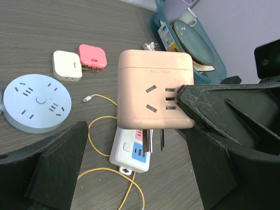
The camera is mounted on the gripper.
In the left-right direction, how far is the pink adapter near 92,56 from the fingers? 10.7 centimetres to the left
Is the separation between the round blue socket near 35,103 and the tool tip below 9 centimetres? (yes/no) No
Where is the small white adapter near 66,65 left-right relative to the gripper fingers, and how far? 14.8 centimetres to the left
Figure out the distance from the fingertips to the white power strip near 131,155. Roughly 19.5 centimetres
